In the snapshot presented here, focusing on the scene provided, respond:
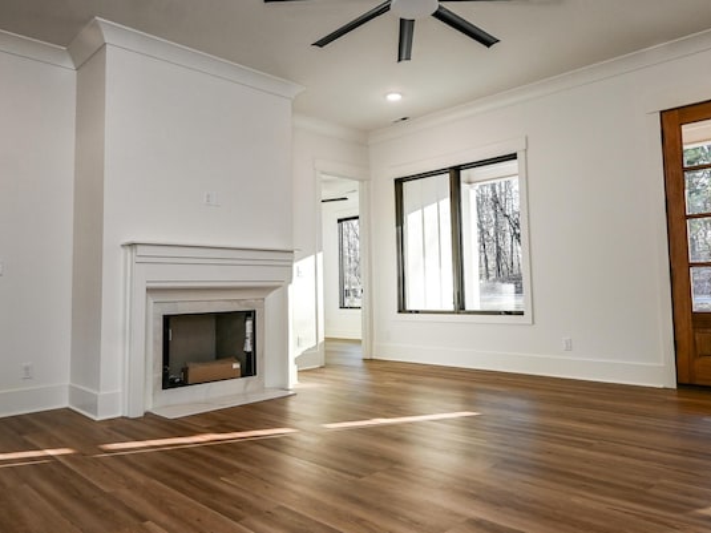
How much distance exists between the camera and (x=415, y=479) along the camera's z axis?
7.59ft

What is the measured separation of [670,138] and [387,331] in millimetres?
3488

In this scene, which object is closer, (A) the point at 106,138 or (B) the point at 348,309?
(A) the point at 106,138

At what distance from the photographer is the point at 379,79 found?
4.86 meters

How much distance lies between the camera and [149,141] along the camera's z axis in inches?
155

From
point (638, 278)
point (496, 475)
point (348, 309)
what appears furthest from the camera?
point (348, 309)

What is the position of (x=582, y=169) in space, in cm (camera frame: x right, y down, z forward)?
(203, -87, 476)

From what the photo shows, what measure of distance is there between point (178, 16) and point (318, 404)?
9.46ft

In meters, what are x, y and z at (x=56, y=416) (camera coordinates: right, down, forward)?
(-2.04, 1.03, 3.66)

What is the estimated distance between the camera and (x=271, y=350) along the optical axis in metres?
4.54

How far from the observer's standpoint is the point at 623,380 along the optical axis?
444cm

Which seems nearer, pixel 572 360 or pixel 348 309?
pixel 572 360

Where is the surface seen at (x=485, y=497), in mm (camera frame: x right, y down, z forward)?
(510, 906, 2087)

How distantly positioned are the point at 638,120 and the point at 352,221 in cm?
580

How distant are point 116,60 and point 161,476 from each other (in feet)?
9.53

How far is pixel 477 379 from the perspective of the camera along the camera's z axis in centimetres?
480

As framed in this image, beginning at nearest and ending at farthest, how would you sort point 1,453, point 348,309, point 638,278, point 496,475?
point 496,475 < point 1,453 < point 638,278 < point 348,309

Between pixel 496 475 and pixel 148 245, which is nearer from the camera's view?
pixel 496 475

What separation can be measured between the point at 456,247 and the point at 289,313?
2.11 metres

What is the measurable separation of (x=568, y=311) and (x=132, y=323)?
11.9 feet

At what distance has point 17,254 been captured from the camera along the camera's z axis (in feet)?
12.6

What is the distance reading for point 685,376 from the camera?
4171 millimetres

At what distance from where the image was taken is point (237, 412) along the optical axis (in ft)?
12.0
